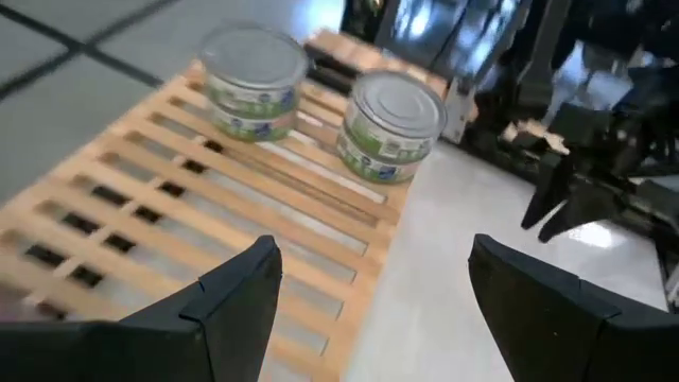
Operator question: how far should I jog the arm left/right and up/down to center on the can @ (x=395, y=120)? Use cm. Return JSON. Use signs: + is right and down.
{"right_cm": 3.0, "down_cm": -1.8}

